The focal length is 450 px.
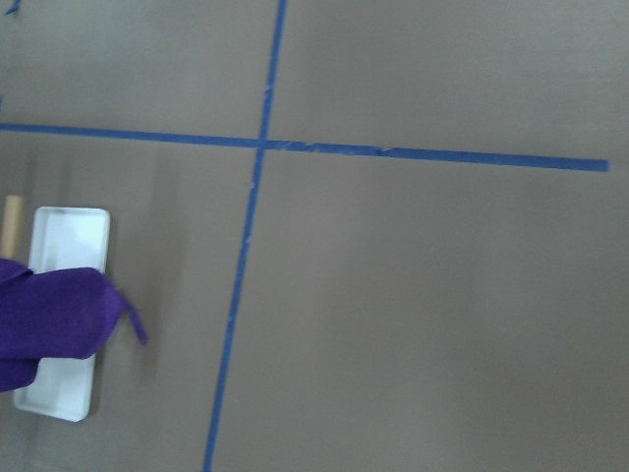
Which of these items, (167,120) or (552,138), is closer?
(552,138)

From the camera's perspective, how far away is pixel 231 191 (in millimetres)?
491

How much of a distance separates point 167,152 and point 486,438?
0.436 meters

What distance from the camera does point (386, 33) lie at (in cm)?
45.2

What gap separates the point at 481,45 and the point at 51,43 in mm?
533

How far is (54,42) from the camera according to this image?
0.592 meters

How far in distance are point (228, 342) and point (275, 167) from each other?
19.0 centimetres

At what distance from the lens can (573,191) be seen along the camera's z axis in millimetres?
388

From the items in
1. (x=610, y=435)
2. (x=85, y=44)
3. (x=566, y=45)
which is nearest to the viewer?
(x=610, y=435)

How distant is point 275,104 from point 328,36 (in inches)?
3.47

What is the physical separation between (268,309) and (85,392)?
0.825ft

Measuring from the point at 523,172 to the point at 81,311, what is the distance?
18.25 inches

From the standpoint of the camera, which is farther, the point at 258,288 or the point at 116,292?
the point at 116,292

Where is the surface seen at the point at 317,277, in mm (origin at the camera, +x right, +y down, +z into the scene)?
(2, 43, 453)

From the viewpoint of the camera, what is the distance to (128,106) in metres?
0.545

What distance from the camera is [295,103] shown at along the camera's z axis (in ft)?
1.563

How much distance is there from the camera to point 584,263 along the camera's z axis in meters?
0.381

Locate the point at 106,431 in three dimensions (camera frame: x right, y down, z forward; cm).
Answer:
(-23.8, 22.4, 51.6)

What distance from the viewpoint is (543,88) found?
0.403 m

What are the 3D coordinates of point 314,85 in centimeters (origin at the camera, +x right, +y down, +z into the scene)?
(-0.2, -15.5, 47.2)

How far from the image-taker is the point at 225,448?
0.468m

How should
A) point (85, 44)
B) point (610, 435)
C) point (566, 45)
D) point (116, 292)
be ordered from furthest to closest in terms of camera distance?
point (85, 44) > point (116, 292) > point (566, 45) > point (610, 435)

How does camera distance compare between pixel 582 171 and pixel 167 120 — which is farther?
pixel 167 120
